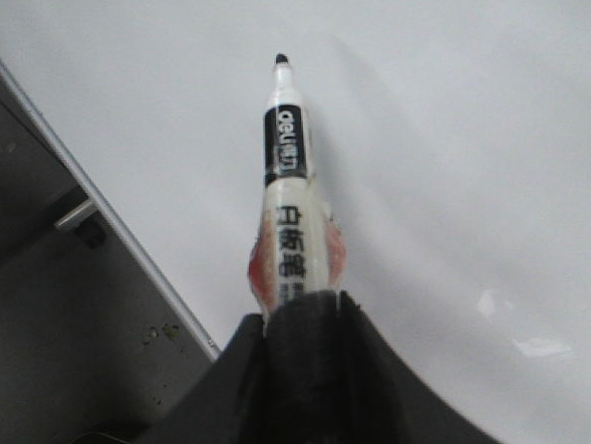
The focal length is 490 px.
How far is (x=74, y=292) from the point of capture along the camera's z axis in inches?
43.93

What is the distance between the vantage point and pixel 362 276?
0.234 meters

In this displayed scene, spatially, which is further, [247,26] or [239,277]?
[239,277]

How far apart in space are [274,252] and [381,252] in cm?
12.3

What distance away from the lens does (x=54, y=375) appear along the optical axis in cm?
105.5

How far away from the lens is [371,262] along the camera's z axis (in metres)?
0.227

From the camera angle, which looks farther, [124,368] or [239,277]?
[124,368]

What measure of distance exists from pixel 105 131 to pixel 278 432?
0.340m

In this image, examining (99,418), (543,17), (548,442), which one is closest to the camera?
(543,17)

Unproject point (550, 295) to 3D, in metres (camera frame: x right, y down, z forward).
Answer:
(0.089, 0.026, 0.174)

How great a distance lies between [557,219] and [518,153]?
0.025 meters

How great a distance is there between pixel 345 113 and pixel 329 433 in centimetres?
16.3

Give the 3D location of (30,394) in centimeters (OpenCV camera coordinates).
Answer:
(-55.0, 35.7, 104.2)

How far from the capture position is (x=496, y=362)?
0.647ft

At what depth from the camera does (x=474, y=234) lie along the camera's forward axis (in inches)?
7.38

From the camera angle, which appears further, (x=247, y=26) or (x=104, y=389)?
(x=104, y=389)

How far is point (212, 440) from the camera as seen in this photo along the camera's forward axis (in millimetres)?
67

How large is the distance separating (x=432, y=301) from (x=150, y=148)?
0.700 ft

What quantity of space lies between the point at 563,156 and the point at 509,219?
0.094 ft

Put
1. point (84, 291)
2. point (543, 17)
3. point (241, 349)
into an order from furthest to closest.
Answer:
point (84, 291) → point (543, 17) → point (241, 349)

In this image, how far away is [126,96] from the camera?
0.331 metres

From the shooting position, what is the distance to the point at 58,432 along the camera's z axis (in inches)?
39.68

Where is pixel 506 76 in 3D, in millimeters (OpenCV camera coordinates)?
(69, -48, 162)
